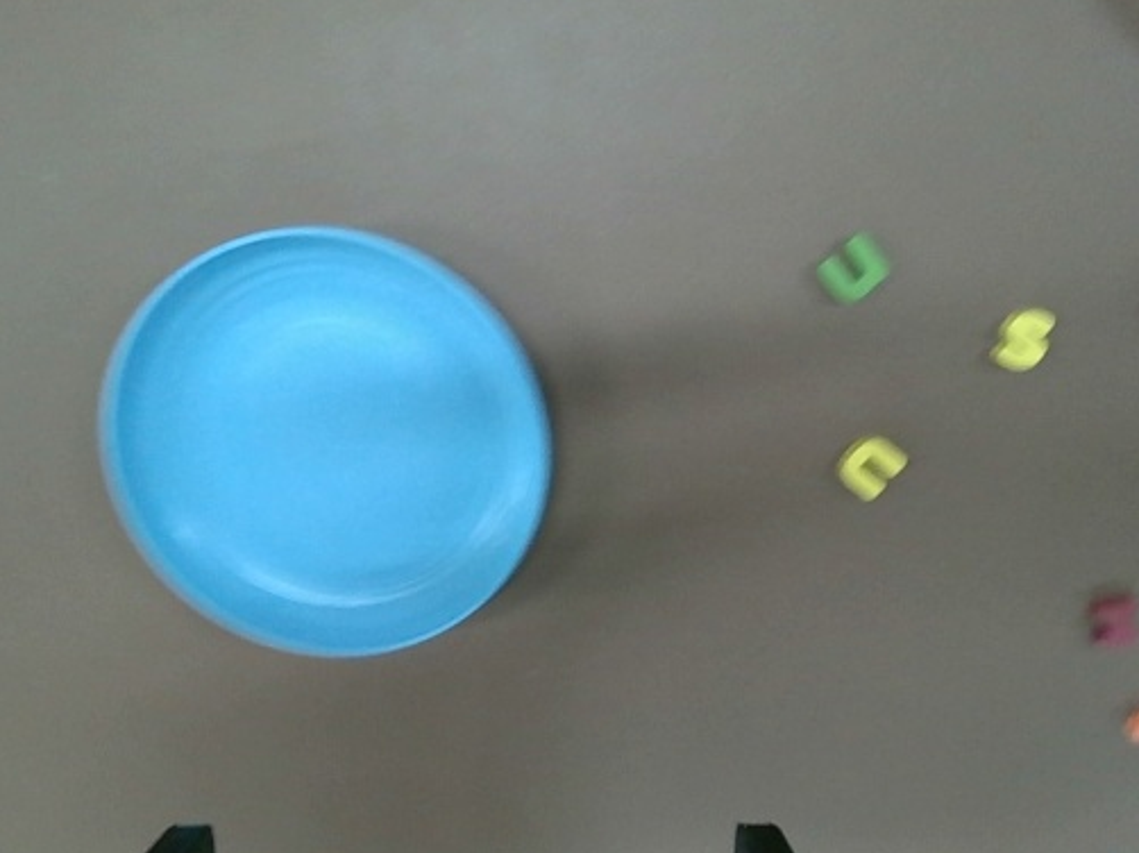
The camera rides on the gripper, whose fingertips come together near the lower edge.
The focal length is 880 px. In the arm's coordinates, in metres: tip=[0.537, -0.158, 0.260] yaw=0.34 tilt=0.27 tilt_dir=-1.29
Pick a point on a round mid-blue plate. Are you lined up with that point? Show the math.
Round mid-blue plate: pixel (327, 434)
Going straight down, the gripper lands at: (517, 456)
Offset right in the picture ~ -0.088 m
Offset up in the picture ~ 0.007 m
Picture right, in the arm's axes = (cos(yaw), sin(yaw)) = (cos(0.34), sin(0.34)) = (0.943, 0.333)
Picture up, in the arm's axes = (-sin(yaw), cos(yaw)) = (-0.333, 0.943)
Move = offset right * picture right + offset up * picture up = -0.088 * (0.943, 0.333) + 0.007 * (-0.333, 0.943) = (-0.085, -0.023) m
Goal = tip + move = (0.537, -0.158) + (-0.085, -0.023) = (0.452, -0.181) m
Distance to move = sqrt((-0.085)**2 + (-0.023)**2) = 0.088 m
Lined up (within 0.02 m)? 0.088 >= 0.02, so no
